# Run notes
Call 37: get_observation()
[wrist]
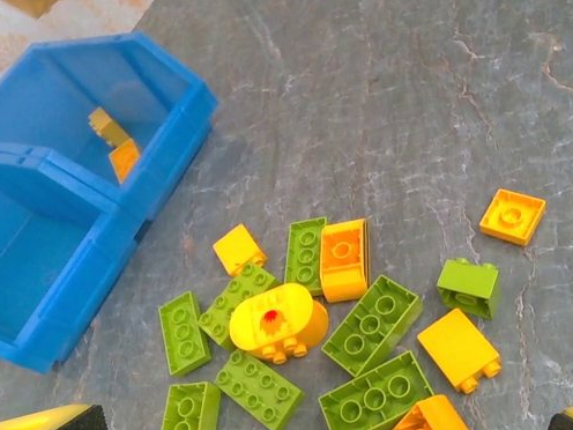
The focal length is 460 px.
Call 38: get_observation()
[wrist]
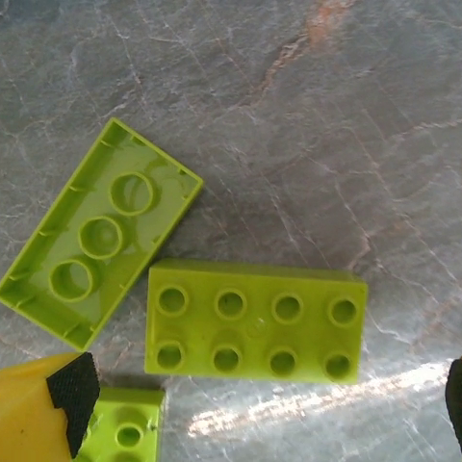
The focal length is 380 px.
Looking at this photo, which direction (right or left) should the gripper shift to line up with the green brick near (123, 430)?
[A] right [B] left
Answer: [B] left
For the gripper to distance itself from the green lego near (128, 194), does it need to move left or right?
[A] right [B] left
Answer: [A] right
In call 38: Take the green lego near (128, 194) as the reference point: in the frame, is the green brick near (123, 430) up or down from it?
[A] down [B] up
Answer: [A] down
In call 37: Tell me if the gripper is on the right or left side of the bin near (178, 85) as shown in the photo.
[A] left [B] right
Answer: [B] right
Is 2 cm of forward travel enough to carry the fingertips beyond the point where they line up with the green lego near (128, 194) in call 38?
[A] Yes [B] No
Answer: [B] No
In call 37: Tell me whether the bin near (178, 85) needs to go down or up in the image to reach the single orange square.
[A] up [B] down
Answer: [B] down
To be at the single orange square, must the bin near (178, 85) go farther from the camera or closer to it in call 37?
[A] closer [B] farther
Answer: [A] closer
